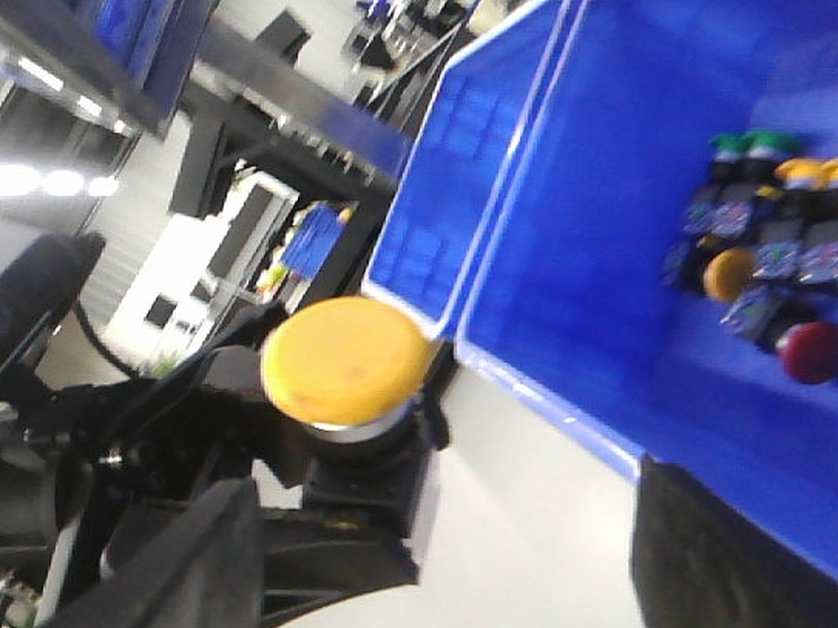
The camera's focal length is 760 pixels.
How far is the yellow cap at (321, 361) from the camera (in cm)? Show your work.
Physical size: about 3.8 cm
Endpoints: (263, 361), (428, 361)
Size in the image = 428 - 263 = 165 px
Depth = focal length * physical size / size in the image = 760 * 3.8 / 165 = 17.5 cm
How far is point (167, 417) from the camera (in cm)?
23.3
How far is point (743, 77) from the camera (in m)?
0.584
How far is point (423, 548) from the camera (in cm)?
20.8
